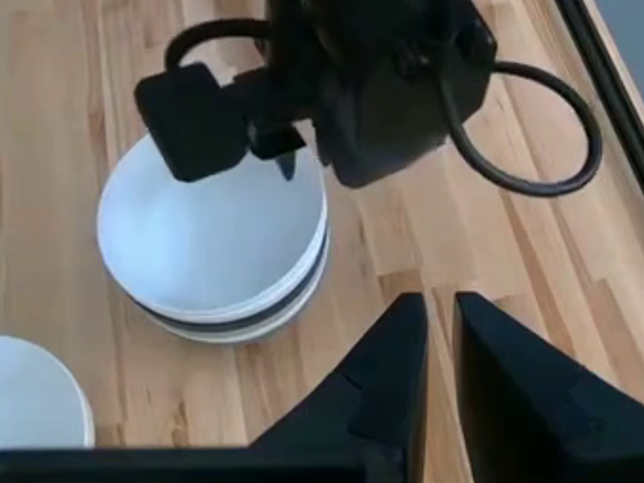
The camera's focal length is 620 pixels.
Q1. What's farther from the viewpoint: the spot at 63,394 or the spot at 403,240?
A) the spot at 63,394 B) the spot at 403,240
A1. B

Q2. what is distance of the spot at 116,244 to the camera
A) 446 mm B) 225 mm
A2. A

Q3. Let me know the depth of the spot at 439,337.
A) 536 mm B) 174 mm C) 254 mm D) 369 mm
A3. A

